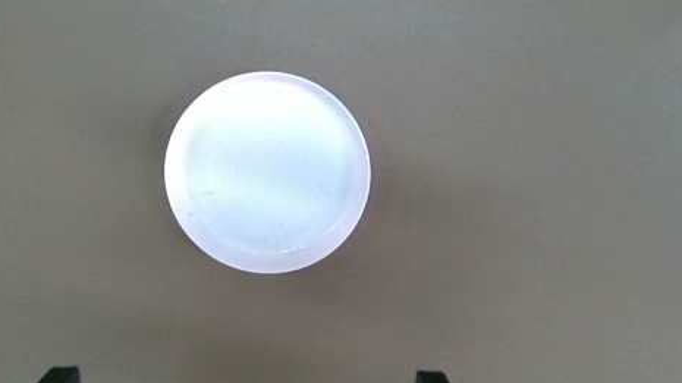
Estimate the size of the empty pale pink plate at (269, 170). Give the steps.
Real span: about 18.8 cm
Edge pixels: (165, 173), (371, 173)
Span in the image = 371 - 165 = 206 px
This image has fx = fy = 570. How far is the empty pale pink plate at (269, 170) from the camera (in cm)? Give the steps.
Distance = focal length * real span / span in the image = 570 * 18.8 / 206 = 52.0 cm
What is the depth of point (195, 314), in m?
0.560
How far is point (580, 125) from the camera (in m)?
0.513
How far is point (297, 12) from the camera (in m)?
0.497
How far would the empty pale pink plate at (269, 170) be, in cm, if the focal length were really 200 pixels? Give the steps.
Distance = focal length * real span / span in the image = 200 * 18.8 / 206 = 18.3 cm
